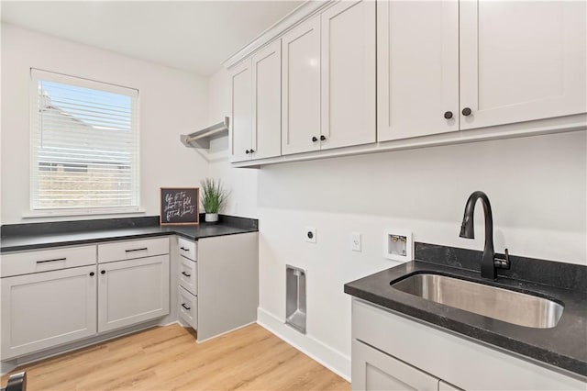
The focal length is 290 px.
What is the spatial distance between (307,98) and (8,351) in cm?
263

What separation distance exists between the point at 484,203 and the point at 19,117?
11.1 ft

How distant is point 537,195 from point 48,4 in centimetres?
324

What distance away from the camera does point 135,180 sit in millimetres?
3057

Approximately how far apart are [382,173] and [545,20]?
971 mm

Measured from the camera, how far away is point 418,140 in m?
1.31

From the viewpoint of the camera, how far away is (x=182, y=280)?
2.66m

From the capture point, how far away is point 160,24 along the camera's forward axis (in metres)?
2.37

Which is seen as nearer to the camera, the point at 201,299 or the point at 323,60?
the point at 323,60

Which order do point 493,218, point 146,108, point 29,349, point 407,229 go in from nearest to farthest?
1. point 493,218
2. point 407,229
3. point 29,349
4. point 146,108

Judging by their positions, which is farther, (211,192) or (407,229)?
(211,192)

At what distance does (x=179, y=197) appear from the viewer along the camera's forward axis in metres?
3.19

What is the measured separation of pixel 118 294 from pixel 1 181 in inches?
50.9

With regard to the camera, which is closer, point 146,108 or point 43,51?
point 43,51

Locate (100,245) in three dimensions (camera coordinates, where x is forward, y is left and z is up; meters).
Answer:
(2.34, 1.53, -0.40)

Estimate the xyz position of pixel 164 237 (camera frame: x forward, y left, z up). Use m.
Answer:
(2.68, 1.17, -0.38)

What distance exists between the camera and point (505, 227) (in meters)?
1.33

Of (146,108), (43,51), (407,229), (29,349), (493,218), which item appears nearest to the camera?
(493,218)

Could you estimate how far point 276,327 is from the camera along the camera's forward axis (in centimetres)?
257

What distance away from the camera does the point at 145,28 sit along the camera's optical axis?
96.0 inches

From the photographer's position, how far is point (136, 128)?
3055 millimetres

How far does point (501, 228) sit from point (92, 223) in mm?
3173

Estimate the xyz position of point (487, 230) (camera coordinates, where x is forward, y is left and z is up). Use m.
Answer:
(1.27, -0.84, -0.15)
